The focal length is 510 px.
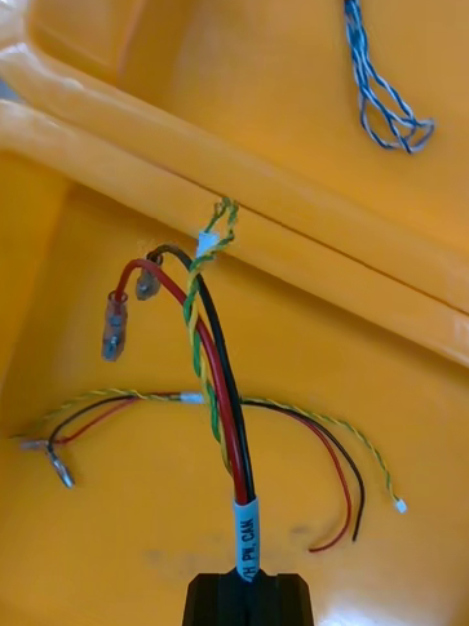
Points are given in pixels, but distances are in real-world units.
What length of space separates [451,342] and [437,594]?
0.528 ft

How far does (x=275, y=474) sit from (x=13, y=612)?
0.17 m

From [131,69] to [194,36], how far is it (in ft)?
0.10

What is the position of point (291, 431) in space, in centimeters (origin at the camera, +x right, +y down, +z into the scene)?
(2.7, 5.6, 23.6)

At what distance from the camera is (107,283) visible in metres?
0.23

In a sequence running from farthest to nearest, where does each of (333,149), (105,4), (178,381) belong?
(178,381)
(333,149)
(105,4)

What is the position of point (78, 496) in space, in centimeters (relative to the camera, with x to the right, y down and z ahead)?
(-7.8, 9.2, 25.2)

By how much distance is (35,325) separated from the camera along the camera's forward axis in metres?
0.24

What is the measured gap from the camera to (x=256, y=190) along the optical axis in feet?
0.52

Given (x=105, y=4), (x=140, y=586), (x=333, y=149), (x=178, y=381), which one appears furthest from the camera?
(x=140, y=586)

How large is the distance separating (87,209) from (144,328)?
5.8cm

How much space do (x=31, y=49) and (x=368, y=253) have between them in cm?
11.7

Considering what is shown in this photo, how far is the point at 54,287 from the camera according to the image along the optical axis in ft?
0.77

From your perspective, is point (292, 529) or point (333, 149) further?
point (292, 529)

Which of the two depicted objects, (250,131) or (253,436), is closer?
(250,131)

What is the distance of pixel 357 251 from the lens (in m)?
0.16

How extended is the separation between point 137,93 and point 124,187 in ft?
0.25

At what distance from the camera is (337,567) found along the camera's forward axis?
0.807ft

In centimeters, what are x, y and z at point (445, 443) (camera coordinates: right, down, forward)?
(9.8, 6.1, 23.0)

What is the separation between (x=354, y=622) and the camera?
25.1cm

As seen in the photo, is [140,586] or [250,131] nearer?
[250,131]

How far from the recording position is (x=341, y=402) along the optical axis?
231 millimetres

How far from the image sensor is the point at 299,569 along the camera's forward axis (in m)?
0.25
